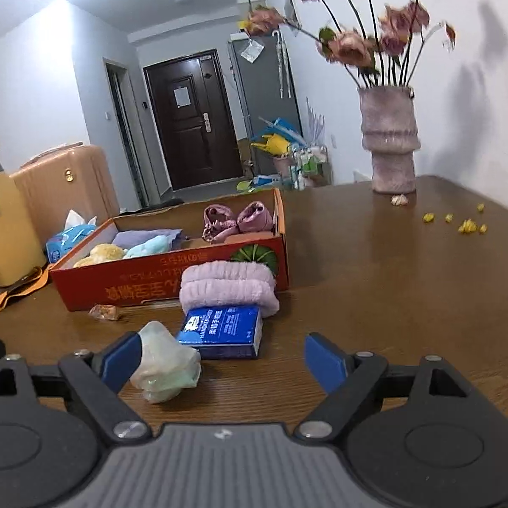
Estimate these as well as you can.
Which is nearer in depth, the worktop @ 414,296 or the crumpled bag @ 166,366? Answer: the crumpled bag
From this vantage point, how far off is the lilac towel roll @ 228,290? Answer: around 31.3 cm
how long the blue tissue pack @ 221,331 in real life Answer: around 7.7 cm
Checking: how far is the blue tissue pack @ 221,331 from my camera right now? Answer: around 28.0 cm
